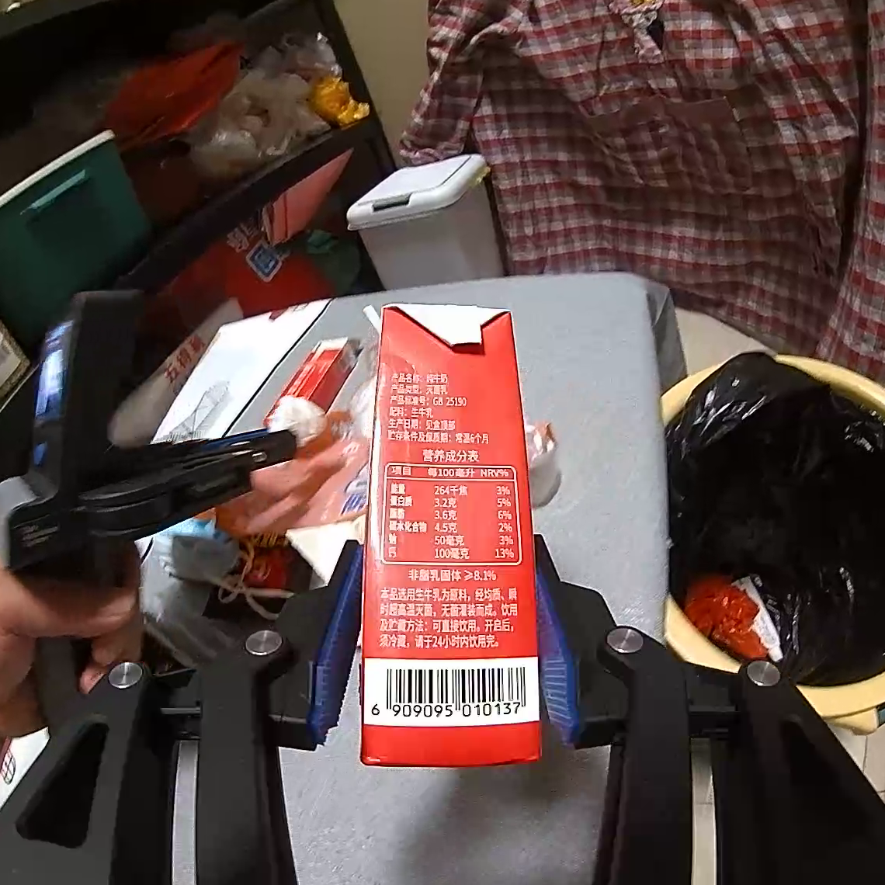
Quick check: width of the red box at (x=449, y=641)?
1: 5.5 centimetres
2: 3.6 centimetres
2
